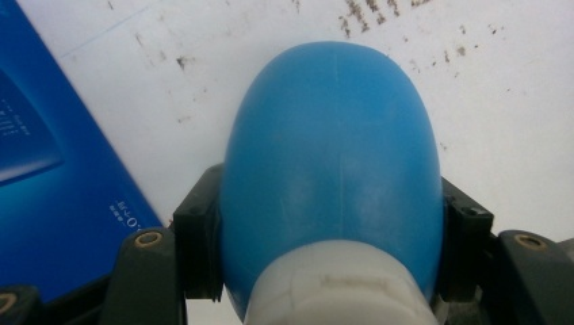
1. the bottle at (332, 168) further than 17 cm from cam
no
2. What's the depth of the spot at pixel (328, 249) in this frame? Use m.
roughly 0.062 m
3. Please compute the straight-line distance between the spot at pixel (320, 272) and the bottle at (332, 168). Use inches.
roughly 1.0 in
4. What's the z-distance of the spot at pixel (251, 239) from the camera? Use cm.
roughly 7.2 cm
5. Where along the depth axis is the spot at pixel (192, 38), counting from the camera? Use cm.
roughly 20.3 cm
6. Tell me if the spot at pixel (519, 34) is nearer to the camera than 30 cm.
yes
